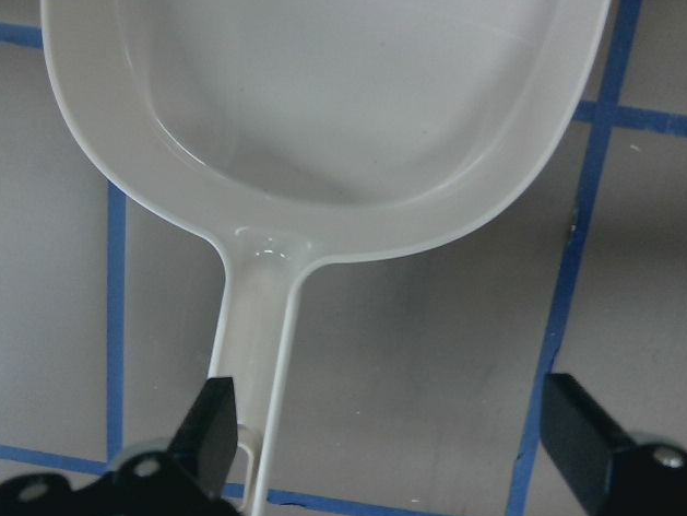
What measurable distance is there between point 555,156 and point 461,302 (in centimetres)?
8.7

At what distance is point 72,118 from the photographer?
21.5 cm

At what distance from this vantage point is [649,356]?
0.269 metres

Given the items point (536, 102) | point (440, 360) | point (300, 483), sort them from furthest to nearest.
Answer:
point (300, 483), point (440, 360), point (536, 102)

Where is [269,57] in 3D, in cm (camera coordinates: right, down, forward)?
(-3.6, -9.7, 24.7)

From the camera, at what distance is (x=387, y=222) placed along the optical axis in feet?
0.807

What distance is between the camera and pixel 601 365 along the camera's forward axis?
0.272 metres

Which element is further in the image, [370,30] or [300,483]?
[300,483]

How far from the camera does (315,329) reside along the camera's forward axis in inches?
11.00

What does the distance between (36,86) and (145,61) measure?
62 mm

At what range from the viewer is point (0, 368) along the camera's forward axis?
0.300 meters

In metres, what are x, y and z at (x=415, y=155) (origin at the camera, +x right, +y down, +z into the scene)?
(0.036, -0.050, 0.251)

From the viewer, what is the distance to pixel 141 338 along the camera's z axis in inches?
11.37

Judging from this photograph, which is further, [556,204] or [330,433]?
[330,433]

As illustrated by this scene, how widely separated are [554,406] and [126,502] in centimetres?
10.3

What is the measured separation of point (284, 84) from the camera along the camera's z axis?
249mm

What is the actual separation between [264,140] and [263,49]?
0.043 m

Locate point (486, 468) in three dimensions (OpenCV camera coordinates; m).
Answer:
(0.082, 0.120, 0.291)

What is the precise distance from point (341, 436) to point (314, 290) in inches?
3.48

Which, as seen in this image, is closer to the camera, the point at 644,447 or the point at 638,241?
the point at 644,447

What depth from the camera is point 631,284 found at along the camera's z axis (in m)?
0.261

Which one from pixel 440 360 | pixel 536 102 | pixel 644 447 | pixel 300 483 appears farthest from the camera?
pixel 300 483

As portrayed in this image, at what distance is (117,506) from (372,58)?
0.699ft
